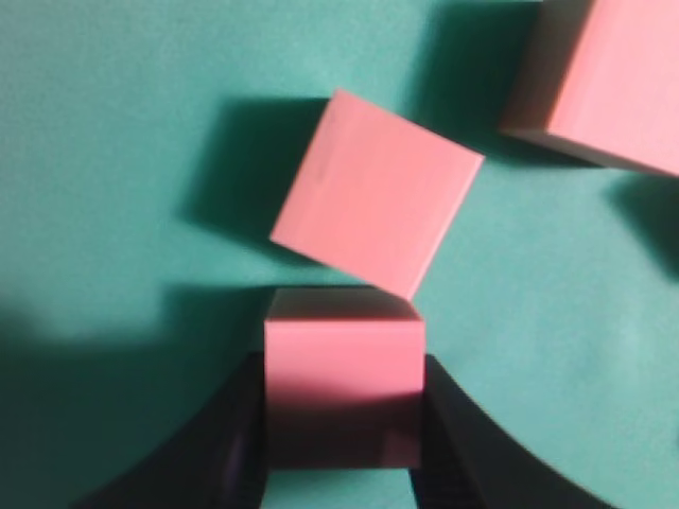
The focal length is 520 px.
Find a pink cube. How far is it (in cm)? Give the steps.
Pixel: (380, 186)
Edges: (340, 269), (409, 122)
Apparent span = √((409 − 340)² + (269 − 122)²) = 162 px
Actual span ≈ 3.0 cm
Distance = focal length × actual span ÷ apparent span = 520 × 3.0 ÷ 162 = 9.6 cm
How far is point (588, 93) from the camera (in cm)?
9.5
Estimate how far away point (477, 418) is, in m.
0.088
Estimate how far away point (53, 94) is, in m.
0.122
